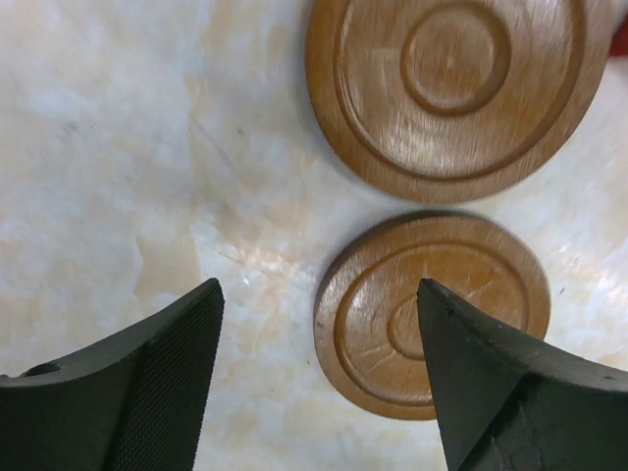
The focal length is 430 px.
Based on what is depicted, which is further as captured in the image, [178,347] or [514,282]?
[514,282]

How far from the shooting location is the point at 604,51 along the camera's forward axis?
5.92 inches

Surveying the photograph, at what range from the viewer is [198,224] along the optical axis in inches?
7.17

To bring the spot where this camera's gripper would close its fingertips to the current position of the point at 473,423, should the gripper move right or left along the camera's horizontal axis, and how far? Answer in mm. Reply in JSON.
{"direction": "right", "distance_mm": 35}

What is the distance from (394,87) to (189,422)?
5.09 inches

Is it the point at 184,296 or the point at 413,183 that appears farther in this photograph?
the point at 413,183

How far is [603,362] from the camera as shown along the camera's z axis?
0.716 feet

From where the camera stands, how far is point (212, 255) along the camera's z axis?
18.8cm

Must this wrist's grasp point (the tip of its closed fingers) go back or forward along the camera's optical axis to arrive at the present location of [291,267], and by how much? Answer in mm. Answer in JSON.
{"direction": "forward", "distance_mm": 42}

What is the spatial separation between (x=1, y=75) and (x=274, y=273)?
0.130m

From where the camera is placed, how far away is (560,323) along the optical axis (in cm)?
20.8

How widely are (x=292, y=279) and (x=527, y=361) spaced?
12.6cm

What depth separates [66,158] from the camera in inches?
6.69

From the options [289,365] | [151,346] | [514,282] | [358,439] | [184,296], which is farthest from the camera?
[358,439]

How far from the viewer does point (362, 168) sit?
0.544 feet

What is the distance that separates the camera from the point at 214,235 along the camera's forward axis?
0.604 feet

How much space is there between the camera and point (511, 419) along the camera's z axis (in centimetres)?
7.8

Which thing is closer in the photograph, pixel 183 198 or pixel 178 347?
pixel 178 347

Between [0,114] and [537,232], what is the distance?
22.7cm

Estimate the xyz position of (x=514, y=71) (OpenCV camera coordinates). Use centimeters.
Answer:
(7.4, -6.1, 15.5)

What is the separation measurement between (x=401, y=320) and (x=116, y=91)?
15.3 centimetres

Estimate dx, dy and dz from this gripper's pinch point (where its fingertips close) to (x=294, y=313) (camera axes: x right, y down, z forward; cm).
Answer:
(-1.1, 1.7, 5.1)

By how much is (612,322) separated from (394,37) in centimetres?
17.7

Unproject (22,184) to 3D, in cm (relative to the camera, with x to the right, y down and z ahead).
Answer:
(-11.9, -2.1, 17.3)

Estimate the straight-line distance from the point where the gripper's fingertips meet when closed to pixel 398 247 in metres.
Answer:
0.048

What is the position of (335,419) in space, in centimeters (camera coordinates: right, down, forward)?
(1.1, 9.8, 22.6)

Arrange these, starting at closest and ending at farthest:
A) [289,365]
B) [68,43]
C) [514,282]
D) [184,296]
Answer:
[184,296] → [68,43] → [514,282] → [289,365]
